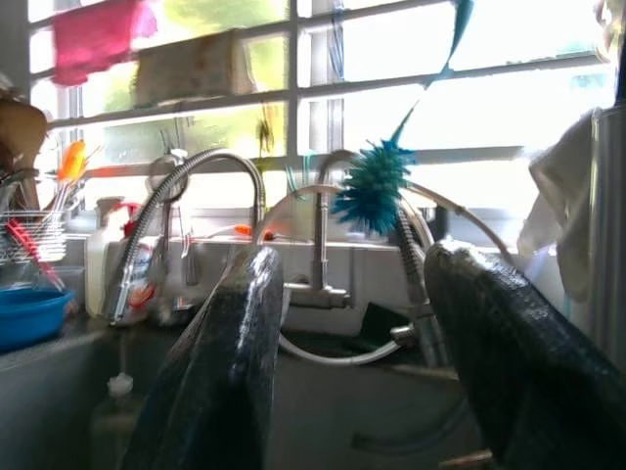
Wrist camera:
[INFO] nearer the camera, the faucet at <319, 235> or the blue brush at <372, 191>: the blue brush
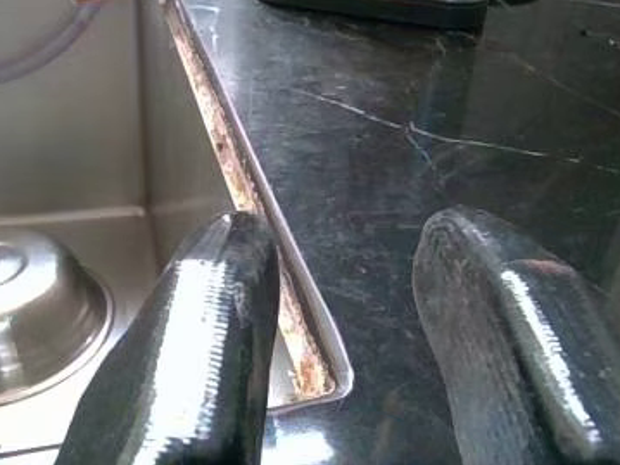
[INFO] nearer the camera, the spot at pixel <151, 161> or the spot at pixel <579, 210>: the spot at pixel <579, 210>
